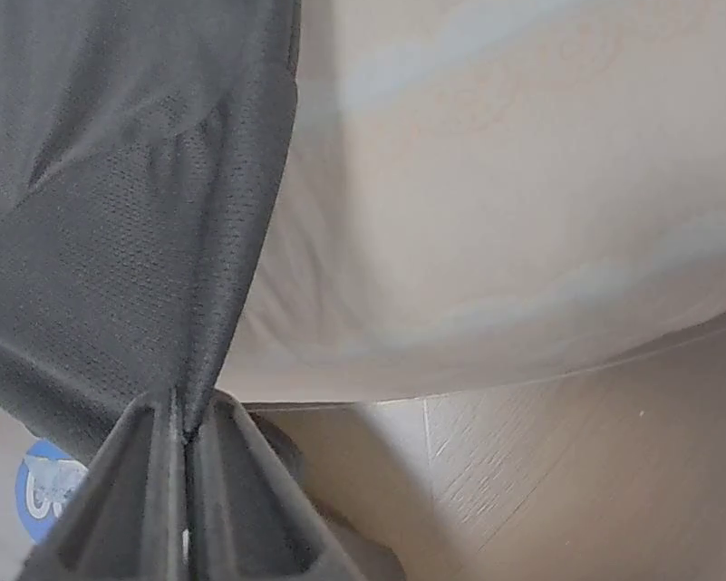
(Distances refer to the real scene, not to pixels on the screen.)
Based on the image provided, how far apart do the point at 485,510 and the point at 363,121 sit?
18.56 inches

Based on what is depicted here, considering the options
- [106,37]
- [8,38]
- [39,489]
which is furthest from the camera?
[39,489]

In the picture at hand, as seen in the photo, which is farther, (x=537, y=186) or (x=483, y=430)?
(x=483, y=430)

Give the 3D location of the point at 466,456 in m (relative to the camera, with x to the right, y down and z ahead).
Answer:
(0.109, 0.168, 0.510)

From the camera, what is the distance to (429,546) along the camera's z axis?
50.0 centimetres

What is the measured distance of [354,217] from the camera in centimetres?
12.4

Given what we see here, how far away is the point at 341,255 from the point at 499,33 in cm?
7.1

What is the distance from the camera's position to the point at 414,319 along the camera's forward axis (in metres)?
0.14

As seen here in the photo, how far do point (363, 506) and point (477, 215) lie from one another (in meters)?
0.48

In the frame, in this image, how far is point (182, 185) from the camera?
0.408 ft

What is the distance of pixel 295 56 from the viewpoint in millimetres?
125

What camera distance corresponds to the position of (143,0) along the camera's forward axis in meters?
0.14

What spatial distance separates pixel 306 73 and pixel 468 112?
4.7cm

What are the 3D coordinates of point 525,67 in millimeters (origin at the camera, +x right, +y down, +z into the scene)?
(44, -52, 113)

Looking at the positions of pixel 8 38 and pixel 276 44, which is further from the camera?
pixel 8 38

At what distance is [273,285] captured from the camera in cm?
13.2

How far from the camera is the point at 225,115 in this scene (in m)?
0.12

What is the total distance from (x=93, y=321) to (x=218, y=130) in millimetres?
66

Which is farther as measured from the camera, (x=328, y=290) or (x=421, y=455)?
(x=421, y=455)

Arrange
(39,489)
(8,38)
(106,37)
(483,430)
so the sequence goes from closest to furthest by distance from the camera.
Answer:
(106,37)
(8,38)
(39,489)
(483,430)

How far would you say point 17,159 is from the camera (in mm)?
149

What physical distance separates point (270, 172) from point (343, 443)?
0.48 meters

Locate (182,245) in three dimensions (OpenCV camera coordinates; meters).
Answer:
(-0.047, -0.011, 0.119)
